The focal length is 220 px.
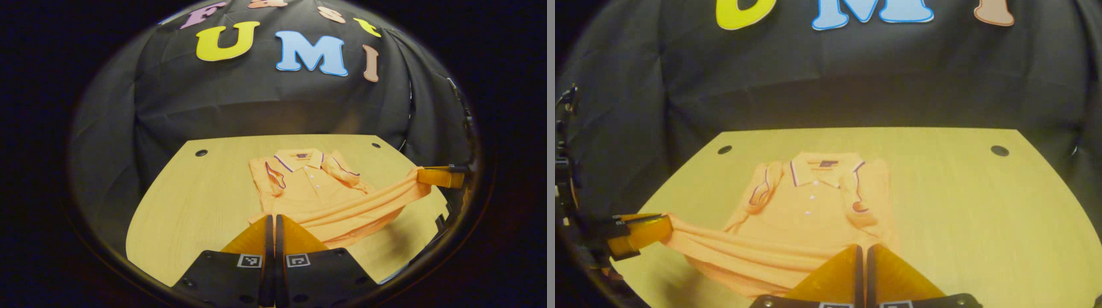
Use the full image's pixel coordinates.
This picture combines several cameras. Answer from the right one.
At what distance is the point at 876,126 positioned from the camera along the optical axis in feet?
2.13

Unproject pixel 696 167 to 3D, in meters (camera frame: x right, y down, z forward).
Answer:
(-0.437, 0.048, 0.590)

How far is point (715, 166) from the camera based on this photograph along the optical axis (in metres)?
0.57

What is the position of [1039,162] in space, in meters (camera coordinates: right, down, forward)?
(0.539, 0.022, 0.339)

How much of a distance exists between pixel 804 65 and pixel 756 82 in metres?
0.19

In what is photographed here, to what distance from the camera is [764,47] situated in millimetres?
593

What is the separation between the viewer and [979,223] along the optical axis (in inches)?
10.81

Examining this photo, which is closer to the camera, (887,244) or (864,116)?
(887,244)

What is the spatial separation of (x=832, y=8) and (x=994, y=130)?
0.66 m

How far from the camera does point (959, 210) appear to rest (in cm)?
31.3

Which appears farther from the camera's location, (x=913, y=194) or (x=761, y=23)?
(x=761, y=23)

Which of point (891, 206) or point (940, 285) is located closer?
point (940, 285)

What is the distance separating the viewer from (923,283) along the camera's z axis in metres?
0.08

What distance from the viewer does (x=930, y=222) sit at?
1.018 feet

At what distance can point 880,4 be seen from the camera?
1.438ft

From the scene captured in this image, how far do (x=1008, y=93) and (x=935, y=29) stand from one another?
1.049ft

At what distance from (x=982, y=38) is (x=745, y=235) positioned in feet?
2.61
